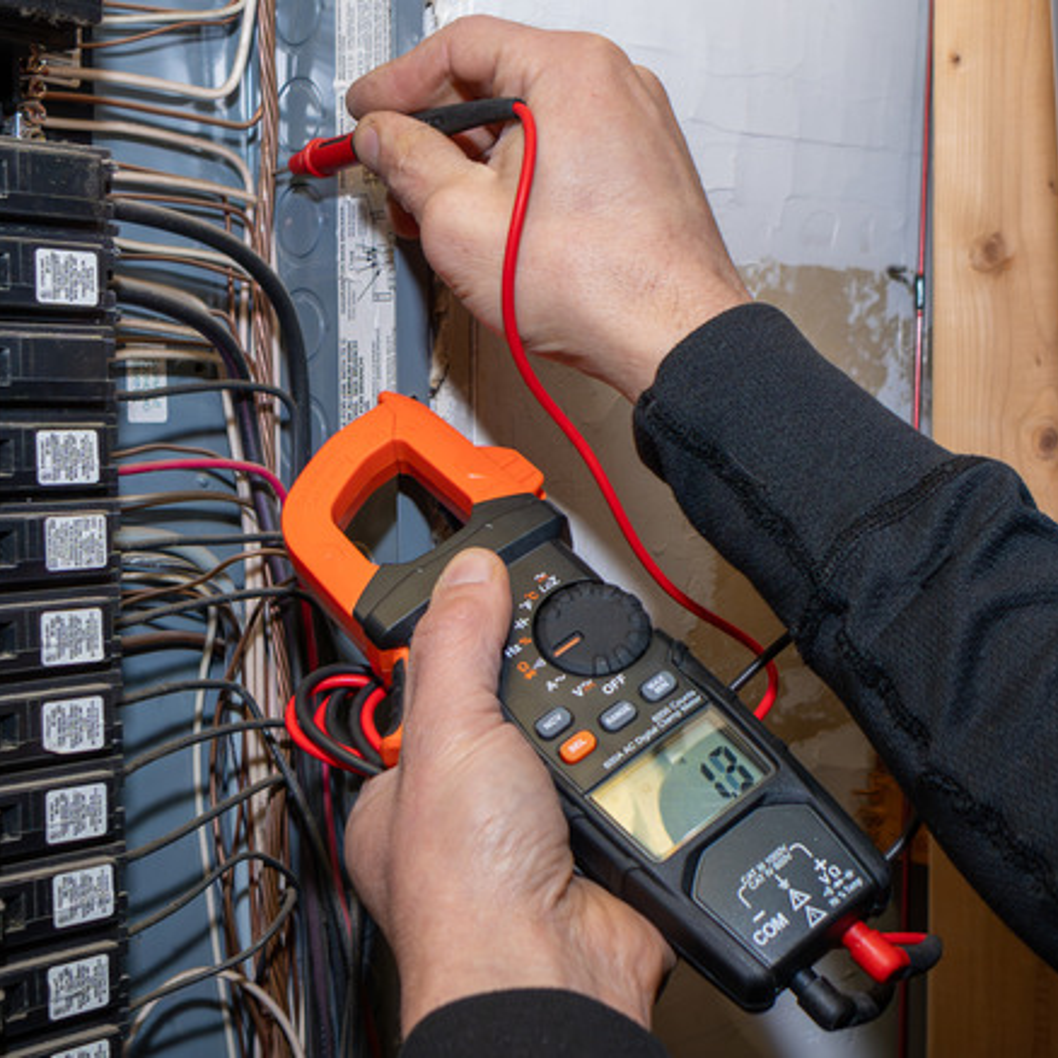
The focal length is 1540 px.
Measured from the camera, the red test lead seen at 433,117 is 20.5 inches away.
